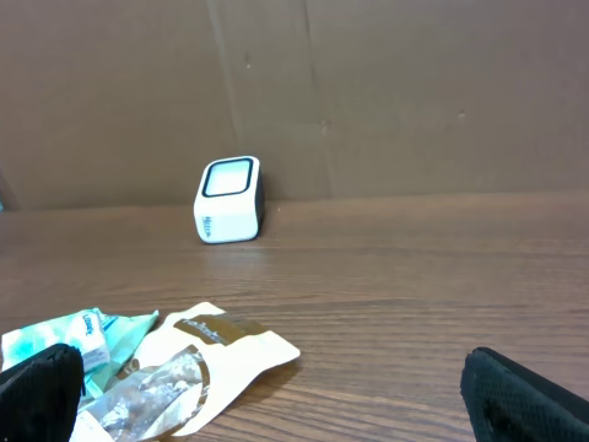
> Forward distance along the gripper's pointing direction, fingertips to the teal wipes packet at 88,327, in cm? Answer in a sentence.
Looking down the gripper's axis, the fingertips are behind the teal wipes packet at 88,327 by 19.2 centimeters.
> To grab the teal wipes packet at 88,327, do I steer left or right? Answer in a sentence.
The lateral correction needed for the teal wipes packet at 88,327 is to the left.
